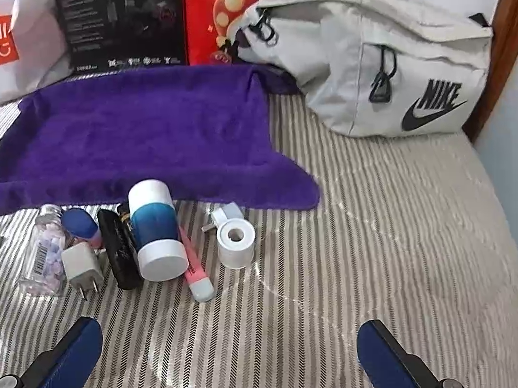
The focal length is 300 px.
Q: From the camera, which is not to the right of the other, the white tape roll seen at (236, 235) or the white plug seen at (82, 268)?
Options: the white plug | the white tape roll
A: the white plug
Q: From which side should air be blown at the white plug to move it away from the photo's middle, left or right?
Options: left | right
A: right
